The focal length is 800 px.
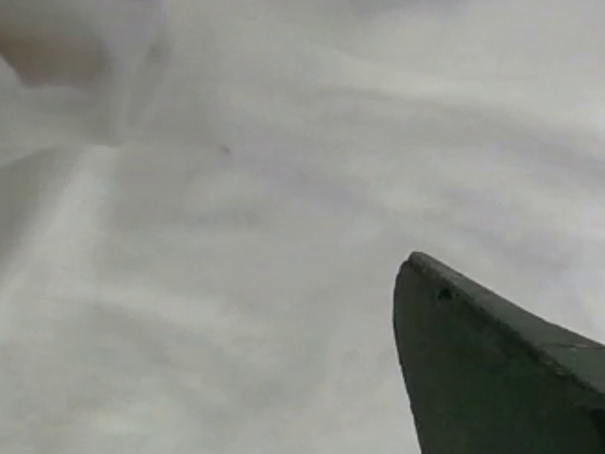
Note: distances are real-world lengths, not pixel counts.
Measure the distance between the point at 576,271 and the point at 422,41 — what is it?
0.099 meters

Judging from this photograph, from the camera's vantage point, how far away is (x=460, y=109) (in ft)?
0.733

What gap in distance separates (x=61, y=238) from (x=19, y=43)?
4.9 centimetres

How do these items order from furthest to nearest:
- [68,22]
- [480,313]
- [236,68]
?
[236,68], [68,22], [480,313]

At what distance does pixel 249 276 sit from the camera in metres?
0.216

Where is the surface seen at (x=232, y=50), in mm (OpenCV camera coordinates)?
(-17, -42, 188)

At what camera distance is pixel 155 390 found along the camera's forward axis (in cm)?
21.9

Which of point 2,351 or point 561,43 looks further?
point 561,43

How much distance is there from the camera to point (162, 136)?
0.190 metres

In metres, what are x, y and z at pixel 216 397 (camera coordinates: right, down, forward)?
(-0.025, 0.048, 0.229)

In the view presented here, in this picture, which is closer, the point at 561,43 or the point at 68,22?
the point at 68,22

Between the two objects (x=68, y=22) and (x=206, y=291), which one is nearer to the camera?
(x=68, y=22)

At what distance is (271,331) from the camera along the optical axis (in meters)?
0.227

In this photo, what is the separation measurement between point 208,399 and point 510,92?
0.119m

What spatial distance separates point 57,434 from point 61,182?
0.073 metres

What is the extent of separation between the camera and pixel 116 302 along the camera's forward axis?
0.664 feet

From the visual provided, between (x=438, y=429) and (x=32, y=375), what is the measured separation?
0.114 m

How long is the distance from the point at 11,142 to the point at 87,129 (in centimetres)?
1.8

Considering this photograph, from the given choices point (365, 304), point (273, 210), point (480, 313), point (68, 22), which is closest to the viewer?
point (480, 313)

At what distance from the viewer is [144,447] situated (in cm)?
22.5

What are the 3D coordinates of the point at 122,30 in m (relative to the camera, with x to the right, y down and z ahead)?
(-0.041, -0.045, 0.175)

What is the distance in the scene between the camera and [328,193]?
0.710 feet

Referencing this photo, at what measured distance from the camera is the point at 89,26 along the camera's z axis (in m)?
0.171
